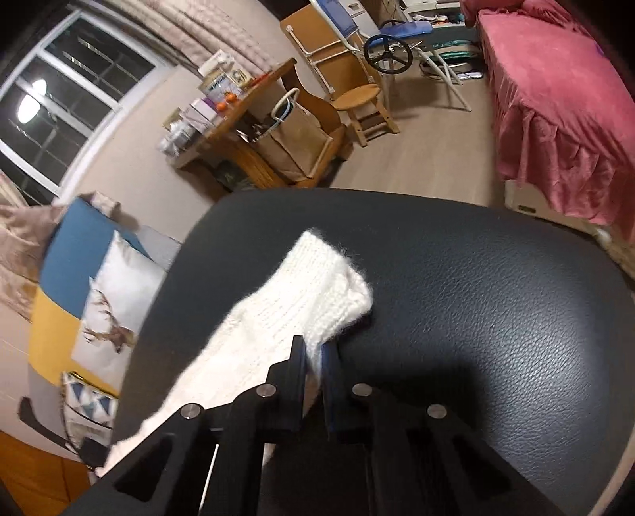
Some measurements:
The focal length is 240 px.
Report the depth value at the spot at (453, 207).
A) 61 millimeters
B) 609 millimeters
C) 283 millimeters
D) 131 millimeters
D

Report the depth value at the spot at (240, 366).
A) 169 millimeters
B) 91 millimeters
A

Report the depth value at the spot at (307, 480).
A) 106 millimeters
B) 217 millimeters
A

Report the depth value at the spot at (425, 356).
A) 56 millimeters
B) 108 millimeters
B

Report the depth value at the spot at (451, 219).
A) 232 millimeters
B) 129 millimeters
B

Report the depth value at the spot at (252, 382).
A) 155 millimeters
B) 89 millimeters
A

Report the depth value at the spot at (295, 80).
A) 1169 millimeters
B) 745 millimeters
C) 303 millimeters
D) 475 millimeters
B

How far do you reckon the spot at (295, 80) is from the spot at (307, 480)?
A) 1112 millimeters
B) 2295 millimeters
A

